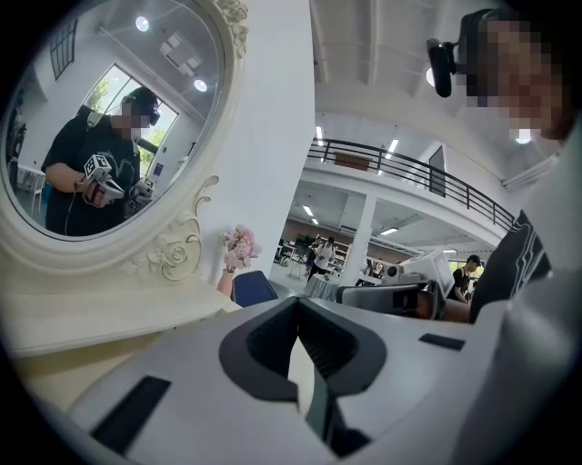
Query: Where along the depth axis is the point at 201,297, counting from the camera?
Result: 30.8cm
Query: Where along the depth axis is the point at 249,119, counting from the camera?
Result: 39.3cm
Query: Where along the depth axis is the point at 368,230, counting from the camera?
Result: 238.6cm
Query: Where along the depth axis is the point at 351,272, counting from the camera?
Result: 233.2cm
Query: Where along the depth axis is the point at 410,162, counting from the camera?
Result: 265.0cm
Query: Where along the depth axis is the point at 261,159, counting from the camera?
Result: 54.9cm
